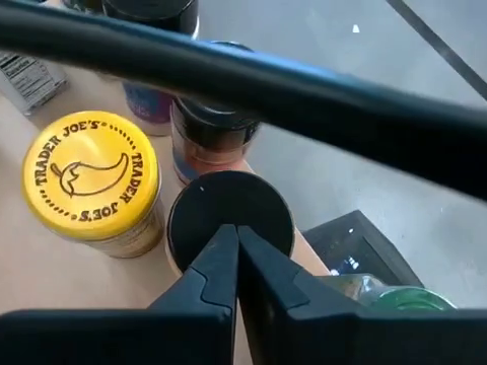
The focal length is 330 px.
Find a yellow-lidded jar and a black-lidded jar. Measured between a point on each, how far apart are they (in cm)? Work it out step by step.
Yellow-lidded jar: pixel (92, 176), depth: about 11.4 cm
Black-lidded jar: pixel (229, 215), depth: about 12.4 cm
Difference across the image: about 5.0 cm
Depth difference = 12.4 - 11.4 = 1.0 cm
Distance = sqrt(difference across the image^2 + depth difference^2) = sqrt(5.0^2 + 1.0^2) = 5.1 cm
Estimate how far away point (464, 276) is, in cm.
112.7
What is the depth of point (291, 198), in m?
1.173
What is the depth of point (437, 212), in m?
1.192
